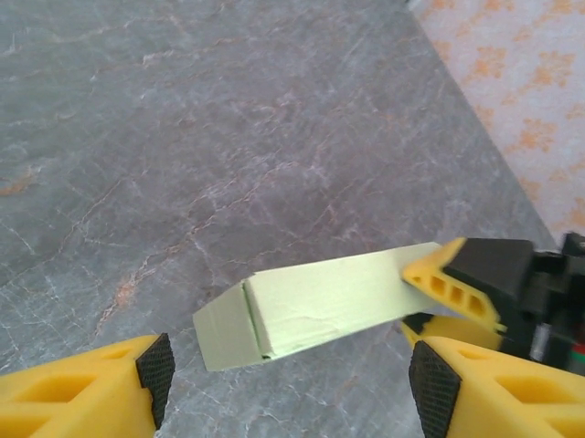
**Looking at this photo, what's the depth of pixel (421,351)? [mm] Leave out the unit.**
87

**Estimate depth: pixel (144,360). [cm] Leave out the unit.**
7.8

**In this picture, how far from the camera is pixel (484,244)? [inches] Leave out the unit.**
8.0

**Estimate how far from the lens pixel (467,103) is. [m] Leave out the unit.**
0.567

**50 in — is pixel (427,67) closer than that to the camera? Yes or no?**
yes

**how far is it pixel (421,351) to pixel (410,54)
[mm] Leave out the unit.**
557

